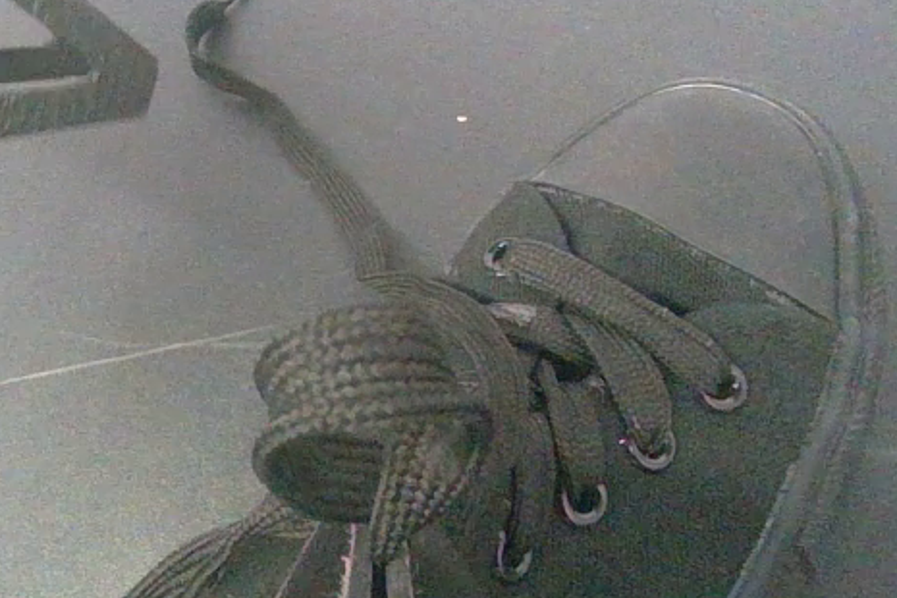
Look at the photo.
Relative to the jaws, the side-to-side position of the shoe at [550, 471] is 2.7 cm right.
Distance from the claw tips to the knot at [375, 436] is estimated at 1.9 cm.
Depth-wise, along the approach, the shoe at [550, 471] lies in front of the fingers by 2.1 cm.
